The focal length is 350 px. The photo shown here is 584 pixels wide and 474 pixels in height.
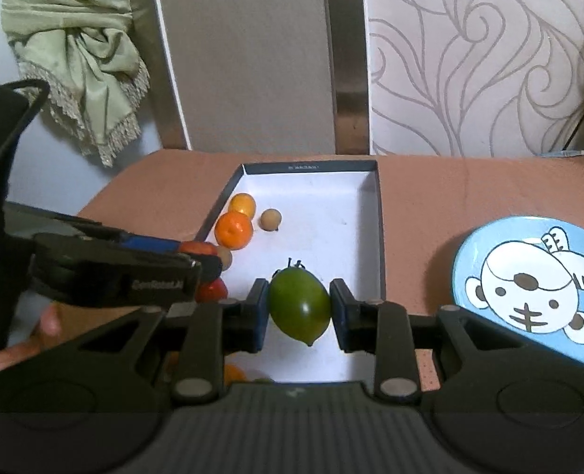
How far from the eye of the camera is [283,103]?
1.777 ft

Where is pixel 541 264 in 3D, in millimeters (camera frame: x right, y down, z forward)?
(247, 34, 283)

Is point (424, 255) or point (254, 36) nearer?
point (424, 255)

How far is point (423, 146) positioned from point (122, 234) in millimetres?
537

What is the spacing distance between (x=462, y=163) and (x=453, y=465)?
497 mm

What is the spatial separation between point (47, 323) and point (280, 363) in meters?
0.169

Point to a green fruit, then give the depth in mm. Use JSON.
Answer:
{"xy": [299, 309], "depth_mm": 135}

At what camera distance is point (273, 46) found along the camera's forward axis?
482 mm

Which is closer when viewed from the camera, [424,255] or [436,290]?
[436,290]

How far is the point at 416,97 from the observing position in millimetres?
536

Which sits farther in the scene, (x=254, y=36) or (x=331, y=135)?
(x=331, y=135)

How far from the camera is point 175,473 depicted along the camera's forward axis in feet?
0.126

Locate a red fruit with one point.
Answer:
(212, 290)

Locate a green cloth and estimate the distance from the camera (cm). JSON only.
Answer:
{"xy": [75, 20], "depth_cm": 38.6}

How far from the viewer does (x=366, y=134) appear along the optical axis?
533 mm

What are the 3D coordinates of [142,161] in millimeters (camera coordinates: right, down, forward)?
(-274, -134, 590)

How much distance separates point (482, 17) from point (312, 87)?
31.2cm

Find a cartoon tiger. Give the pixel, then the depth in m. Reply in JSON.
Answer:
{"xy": [548, 291], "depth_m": 0.259}

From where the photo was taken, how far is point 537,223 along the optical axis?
0.298 metres

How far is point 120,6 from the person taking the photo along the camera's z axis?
0.428 m

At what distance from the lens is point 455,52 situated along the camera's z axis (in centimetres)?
46.9
